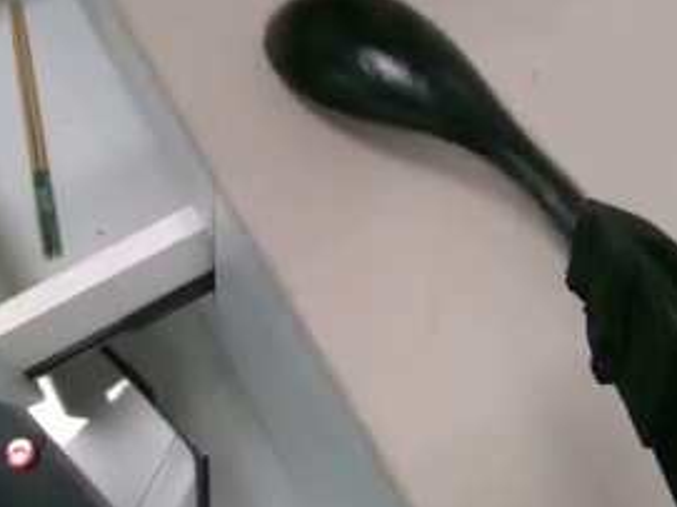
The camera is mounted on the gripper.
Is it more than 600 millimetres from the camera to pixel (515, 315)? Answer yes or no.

no

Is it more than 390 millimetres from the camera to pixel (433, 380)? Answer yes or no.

no

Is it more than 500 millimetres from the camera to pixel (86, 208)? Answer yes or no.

yes

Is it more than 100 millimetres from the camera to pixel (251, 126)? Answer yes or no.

yes

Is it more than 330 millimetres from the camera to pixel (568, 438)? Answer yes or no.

no

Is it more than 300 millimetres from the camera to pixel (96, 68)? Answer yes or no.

yes

